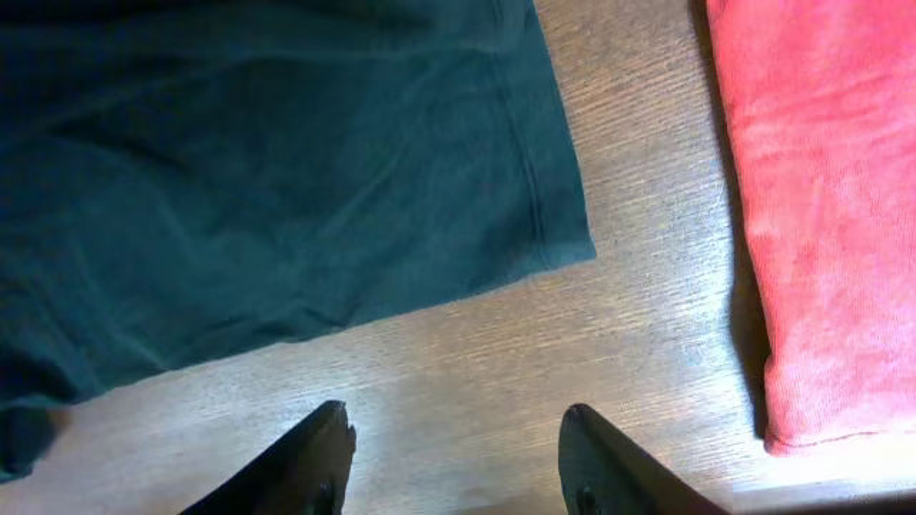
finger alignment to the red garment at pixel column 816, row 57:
right 130 mm; up 67 mm
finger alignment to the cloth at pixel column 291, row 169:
left 84 mm; up 13 mm
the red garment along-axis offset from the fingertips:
109 mm
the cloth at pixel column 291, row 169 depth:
237 mm
